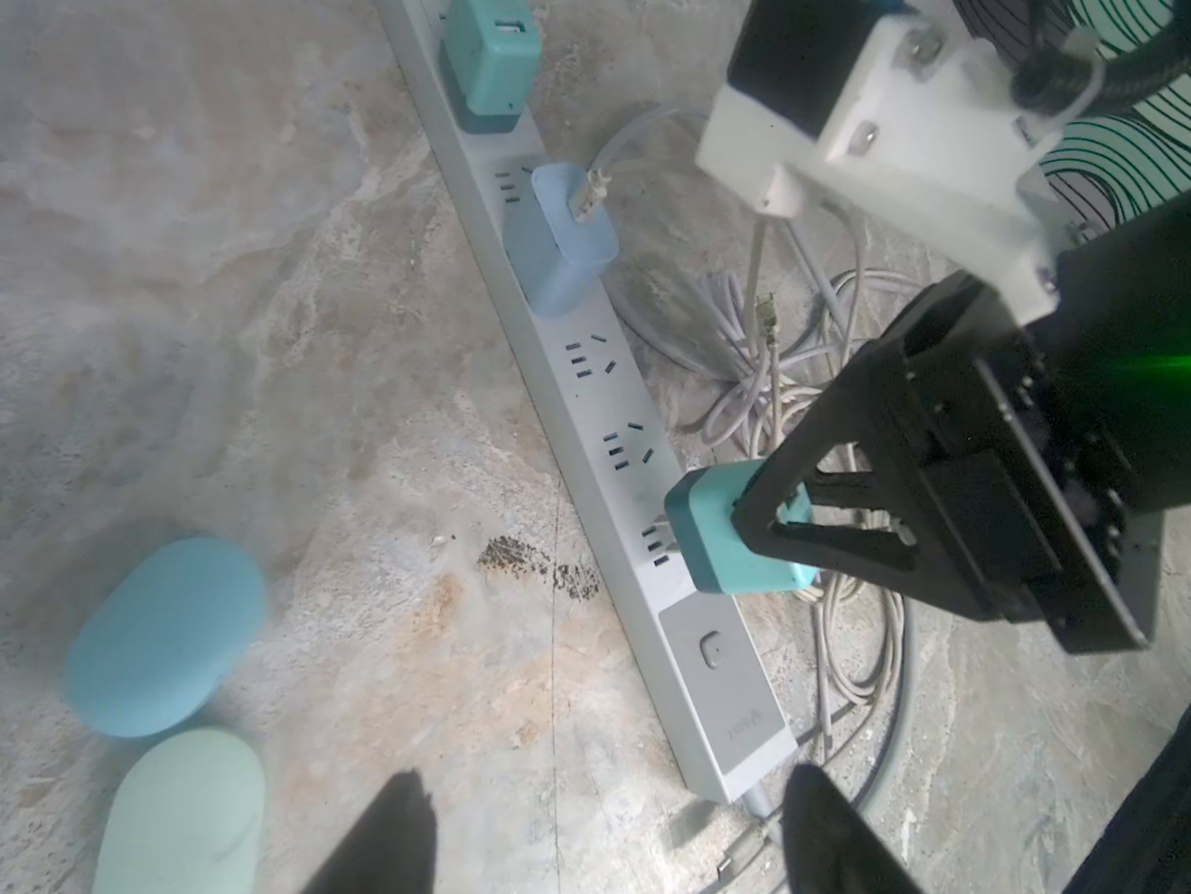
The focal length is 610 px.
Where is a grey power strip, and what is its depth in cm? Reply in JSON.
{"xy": [716, 701], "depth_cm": 25.4}
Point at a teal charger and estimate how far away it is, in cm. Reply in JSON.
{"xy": [492, 50], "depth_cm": 24.1}
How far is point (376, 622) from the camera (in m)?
0.24
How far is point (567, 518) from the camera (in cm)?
28.1
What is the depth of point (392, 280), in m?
0.28
